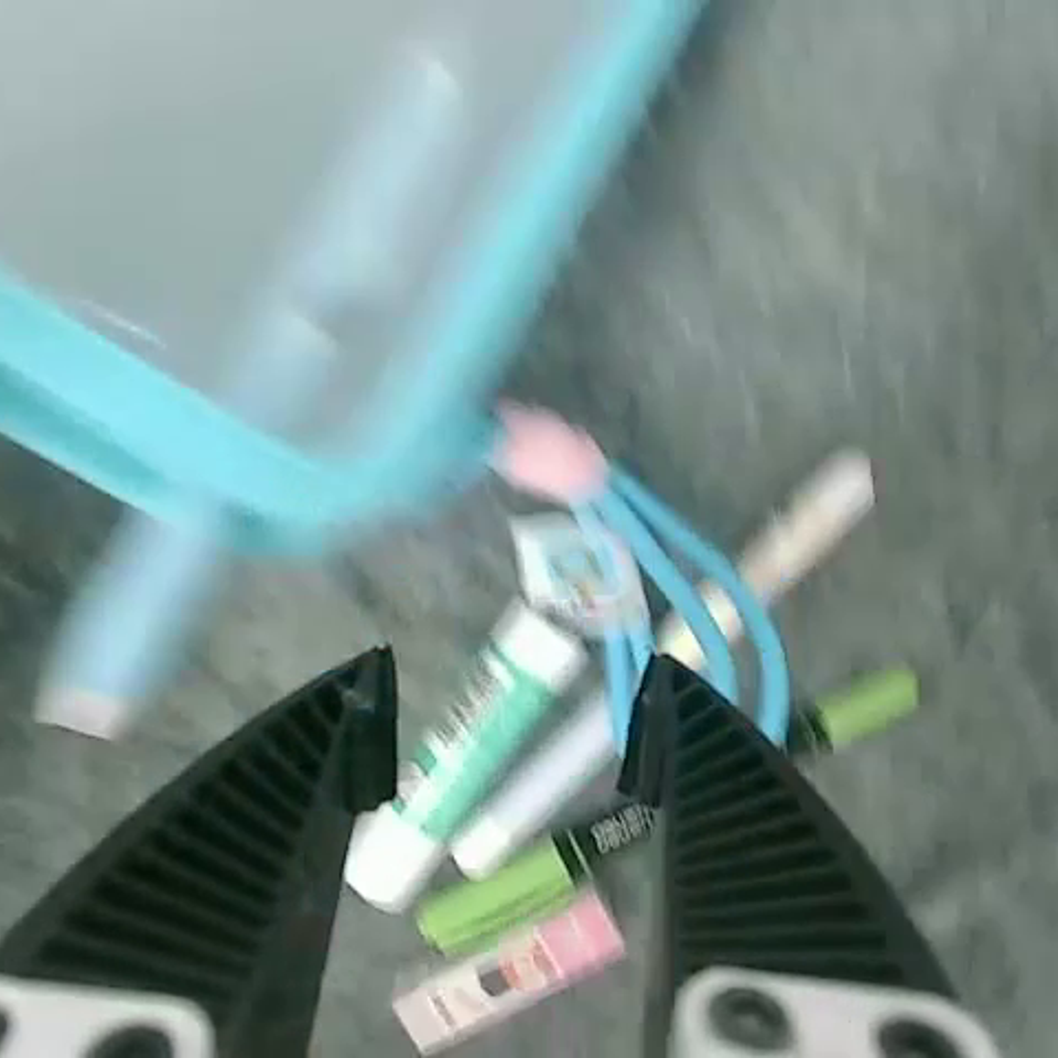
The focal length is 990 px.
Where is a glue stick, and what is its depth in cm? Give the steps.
Location: (530, 662)
Edge pixels: (366, 897), (553, 627)
Span in pixels = sqrt((553 - 366)^2 + (897 - 627)^2) = 328 px
True span: about 8.2 cm
Depth = focal length * true span / span in pixels = 990 * 8.2 / 328 = 24.7 cm
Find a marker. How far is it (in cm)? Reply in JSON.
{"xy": [832, 501], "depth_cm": 25.0}
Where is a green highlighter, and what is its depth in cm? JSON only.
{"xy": [538, 882], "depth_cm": 26.2}
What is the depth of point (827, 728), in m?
0.259
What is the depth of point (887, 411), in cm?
25.3
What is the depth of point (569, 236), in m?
0.246
